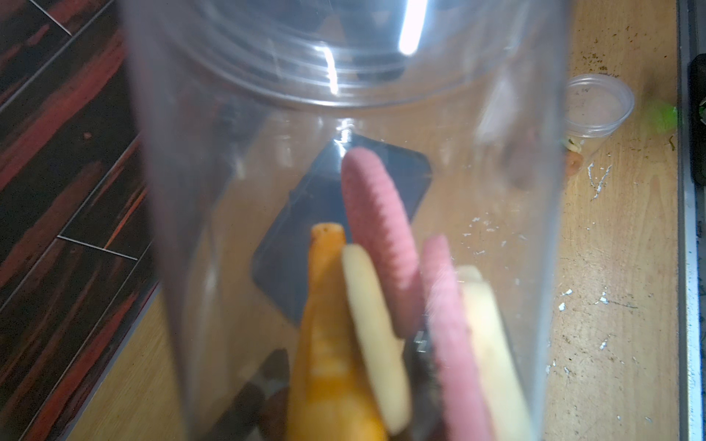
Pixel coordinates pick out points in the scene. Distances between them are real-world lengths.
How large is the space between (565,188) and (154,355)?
0.665m

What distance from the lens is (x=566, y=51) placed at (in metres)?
0.425

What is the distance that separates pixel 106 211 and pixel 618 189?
737 millimetres

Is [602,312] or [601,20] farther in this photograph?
[601,20]

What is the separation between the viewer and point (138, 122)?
400 millimetres

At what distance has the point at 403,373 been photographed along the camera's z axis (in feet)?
0.201

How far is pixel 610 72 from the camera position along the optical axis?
0.384 meters

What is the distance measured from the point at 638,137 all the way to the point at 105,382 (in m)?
0.879

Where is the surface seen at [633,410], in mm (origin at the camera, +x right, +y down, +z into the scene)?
(259, 168, 235)

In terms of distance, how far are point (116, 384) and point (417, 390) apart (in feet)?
1.890

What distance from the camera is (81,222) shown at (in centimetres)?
36.9

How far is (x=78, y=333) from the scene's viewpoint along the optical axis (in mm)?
395

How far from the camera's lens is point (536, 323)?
28.8 cm

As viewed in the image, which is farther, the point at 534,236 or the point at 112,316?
the point at 112,316

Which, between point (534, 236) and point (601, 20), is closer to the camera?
point (534, 236)

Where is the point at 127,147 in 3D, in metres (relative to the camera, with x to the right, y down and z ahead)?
(-0.376, -0.114, 0.396)

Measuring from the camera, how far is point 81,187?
0.360 meters

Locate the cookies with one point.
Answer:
(378, 236)
